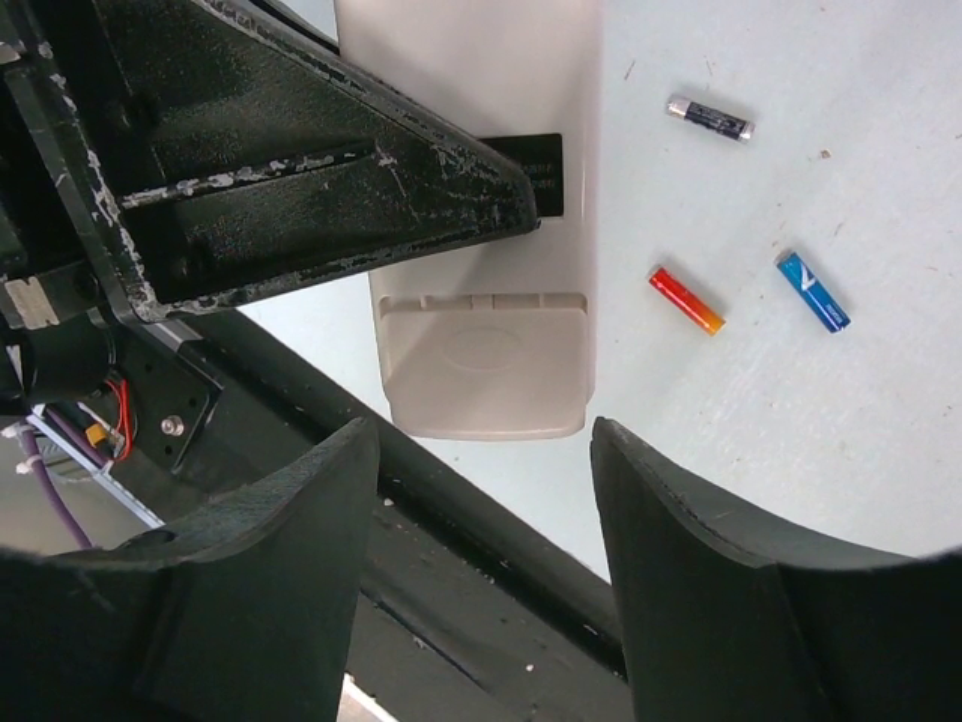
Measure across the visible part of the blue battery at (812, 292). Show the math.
True size ≈ 4.5 cm
Edges: (784, 256), (842, 329)
Size in the image = sqrt((842 - 784)^2 + (329 - 256)^2) = 93 px
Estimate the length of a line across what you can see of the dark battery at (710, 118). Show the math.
True size ≈ 4.4 cm
Edges: (667, 103), (752, 134)
Size in the image = sqrt((752 - 667)^2 + (134 - 103)^2) = 90 px
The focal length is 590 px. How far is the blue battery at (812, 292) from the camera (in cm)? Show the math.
Distance = focal length * true size / size in the image = 590 * 4.5 / 93 = 28.5 cm
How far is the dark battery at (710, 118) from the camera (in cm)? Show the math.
Distance = focal length * true size / size in the image = 590 * 4.4 / 90 = 28.8 cm
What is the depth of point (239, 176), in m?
0.119
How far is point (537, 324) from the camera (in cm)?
13.9
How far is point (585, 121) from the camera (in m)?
0.122
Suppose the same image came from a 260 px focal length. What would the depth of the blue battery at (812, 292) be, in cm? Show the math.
Distance = focal length * true size / size in the image = 260 * 4.5 / 93 = 12.6 cm
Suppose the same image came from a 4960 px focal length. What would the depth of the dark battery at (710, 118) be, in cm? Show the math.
Distance = focal length * true size / size in the image = 4960 * 4.4 / 90 = 242.5 cm
